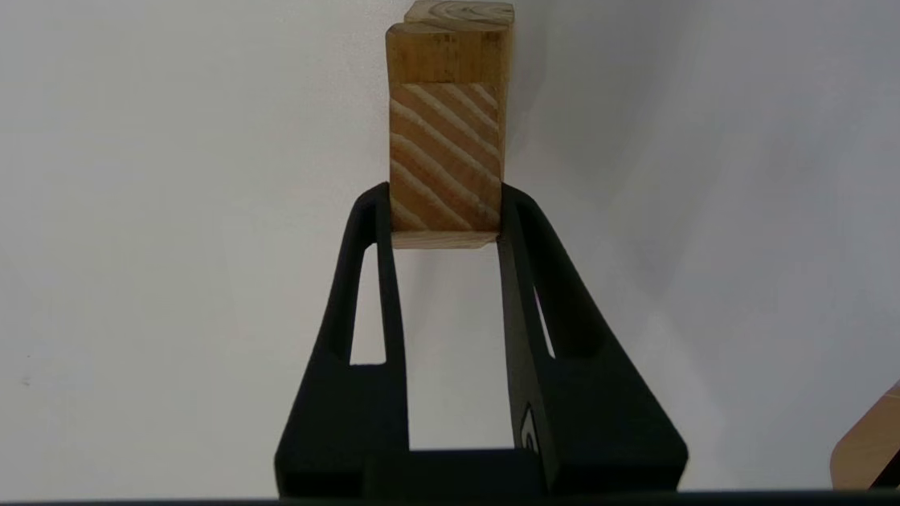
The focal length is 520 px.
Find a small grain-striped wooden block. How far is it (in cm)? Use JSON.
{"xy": [447, 46], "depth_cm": 11.1}
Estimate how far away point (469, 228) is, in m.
0.116
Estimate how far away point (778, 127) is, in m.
0.164
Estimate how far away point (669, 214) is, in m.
0.185
